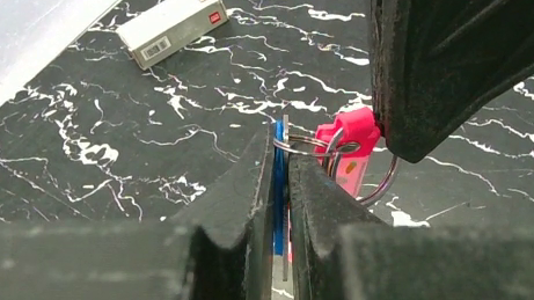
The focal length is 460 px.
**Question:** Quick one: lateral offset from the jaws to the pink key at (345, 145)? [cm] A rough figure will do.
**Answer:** Right by 2 centimeters

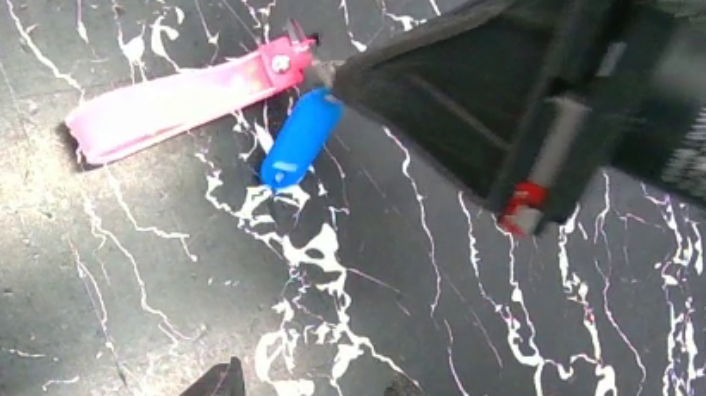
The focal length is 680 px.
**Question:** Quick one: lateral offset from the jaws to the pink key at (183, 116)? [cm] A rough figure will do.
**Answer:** Left by 5 centimeters

